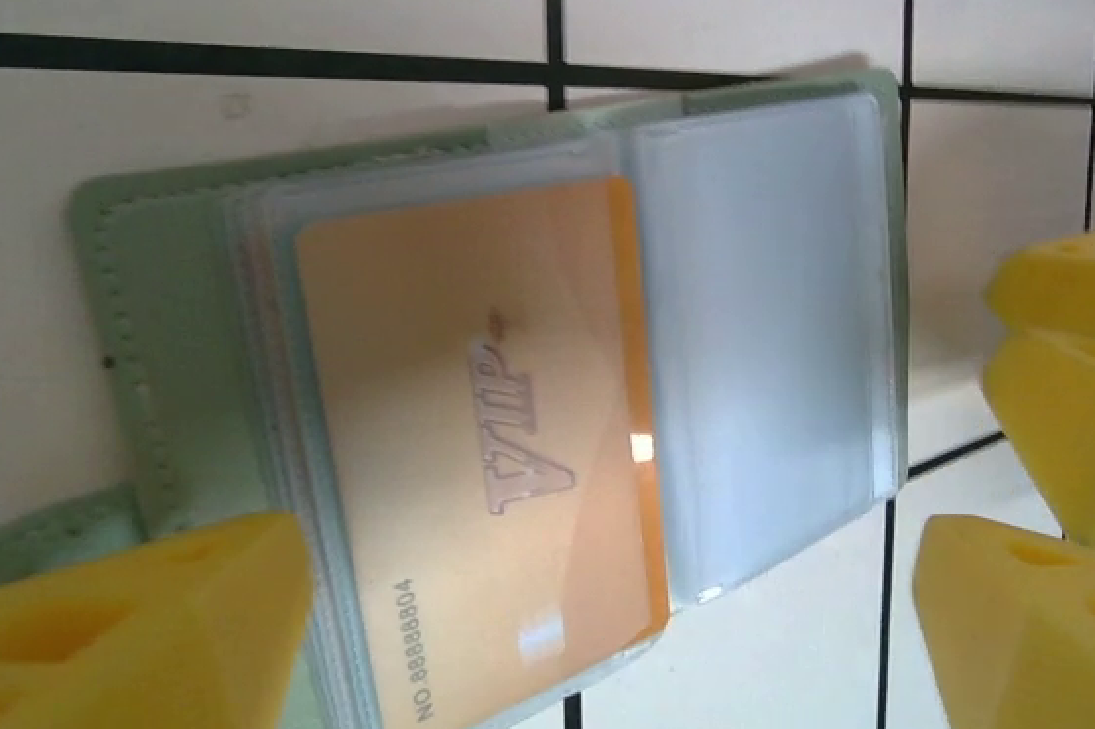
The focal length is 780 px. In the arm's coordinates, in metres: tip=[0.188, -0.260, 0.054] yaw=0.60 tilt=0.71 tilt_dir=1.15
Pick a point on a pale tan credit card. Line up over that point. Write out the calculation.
Pale tan credit card: pixel (479, 345)
Going straight down, the gripper lands at: (474, 462)
Offset right in the picture ≈ 0.001 m
Offset up in the picture ≈ 0.019 m
Picture right, in the arm's axes = (cos(yaw), sin(yaw)) = (cos(0.60), sin(0.60)) = (0.825, 0.565)
Picture up, in the arm's axes = (-sin(yaw), cos(yaw)) = (-0.565, 0.825)
Move = offset right · picture right + offset up · picture up = 0.001 · (0.825, 0.565) + 0.019 · (-0.565, 0.825) = (-0.010, 0.016) m
Goal = tip + move = (0.188, -0.260) + (-0.010, 0.016) = (0.178, -0.244) m
Length of the move = √((-0.010)² + 0.016²) = 0.019 m
Lined up already (within 0.02 m)? 0.019 < 0.02, so yes
